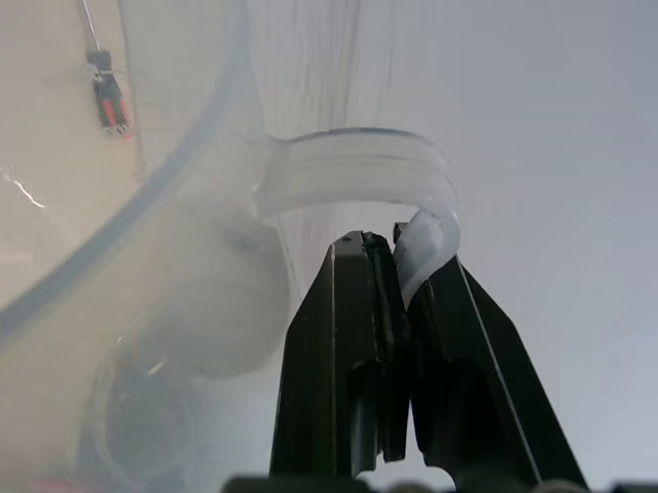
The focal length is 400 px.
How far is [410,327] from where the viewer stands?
6.3 centimetres

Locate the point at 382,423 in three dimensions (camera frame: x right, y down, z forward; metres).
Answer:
(0.008, 0.028, 0.063)

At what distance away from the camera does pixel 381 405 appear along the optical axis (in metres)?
0.06

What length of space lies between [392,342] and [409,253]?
0.053 ft

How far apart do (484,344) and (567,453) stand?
1.6cm

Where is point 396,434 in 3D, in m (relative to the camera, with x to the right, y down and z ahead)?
(0.011, 0.031, 0.065)

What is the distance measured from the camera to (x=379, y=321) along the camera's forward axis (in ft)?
0.20

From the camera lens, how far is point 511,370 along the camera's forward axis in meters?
0.06

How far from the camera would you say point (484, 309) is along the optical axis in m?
0.06

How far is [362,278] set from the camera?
66 millimetres

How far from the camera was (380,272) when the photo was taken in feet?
0.23

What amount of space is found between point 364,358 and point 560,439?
0.03 m

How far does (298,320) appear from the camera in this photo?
62mm

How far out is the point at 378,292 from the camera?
66 millimetres

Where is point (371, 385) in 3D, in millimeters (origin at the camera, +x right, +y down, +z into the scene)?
(6, 21, 58)
